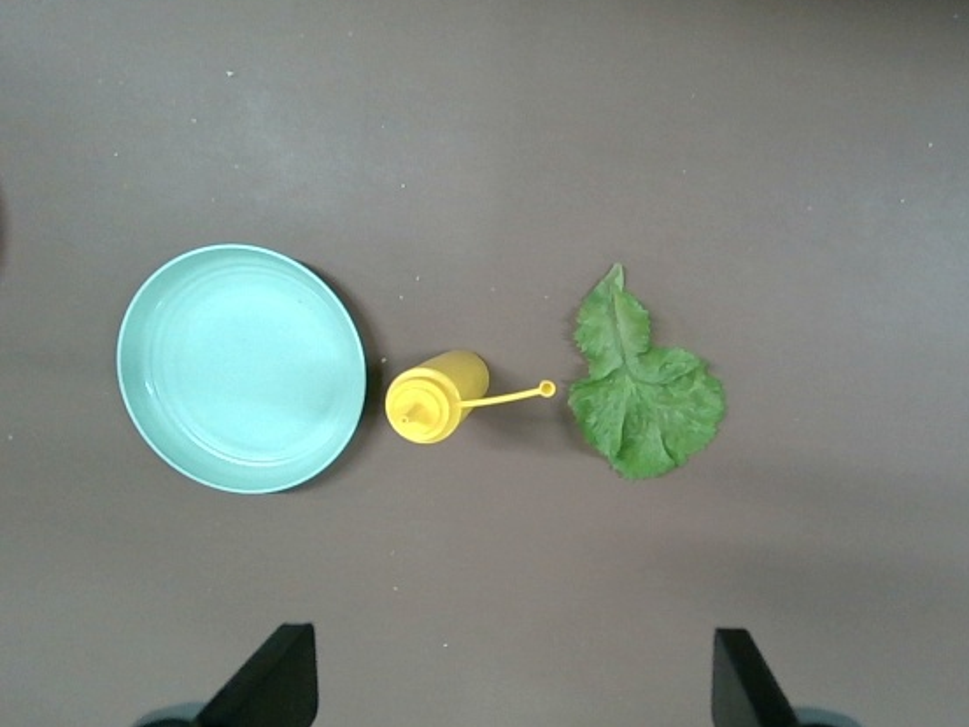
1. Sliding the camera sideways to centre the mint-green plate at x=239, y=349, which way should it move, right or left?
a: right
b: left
b: left
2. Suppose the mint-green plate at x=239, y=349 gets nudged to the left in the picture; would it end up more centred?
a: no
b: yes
a: no
